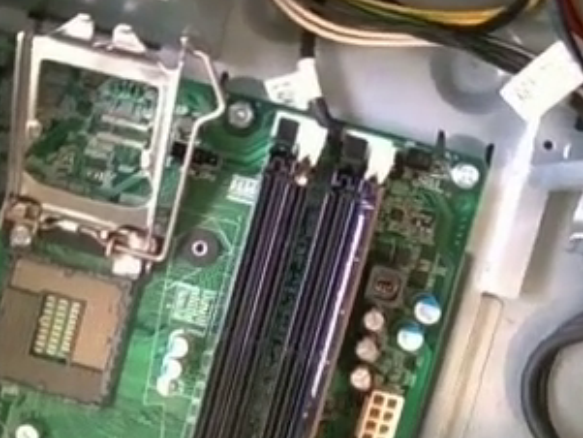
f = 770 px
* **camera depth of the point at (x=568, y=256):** 26 cm
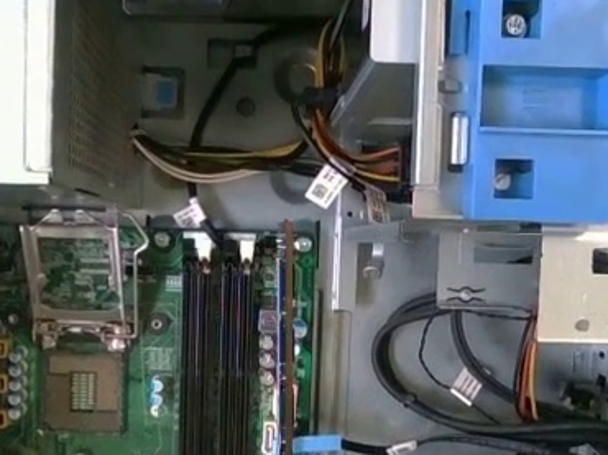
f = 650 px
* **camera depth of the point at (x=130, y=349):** 33 cm
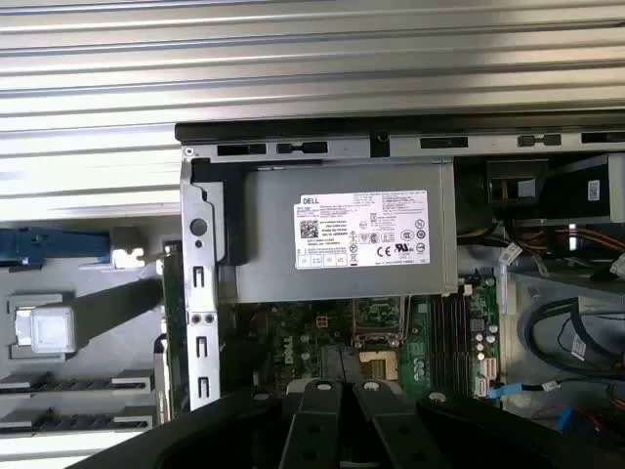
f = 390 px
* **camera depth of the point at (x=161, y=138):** 38 cm
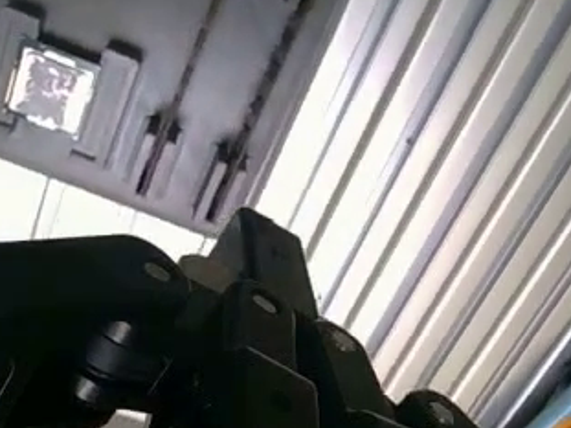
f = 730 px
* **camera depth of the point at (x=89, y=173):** 36 cm
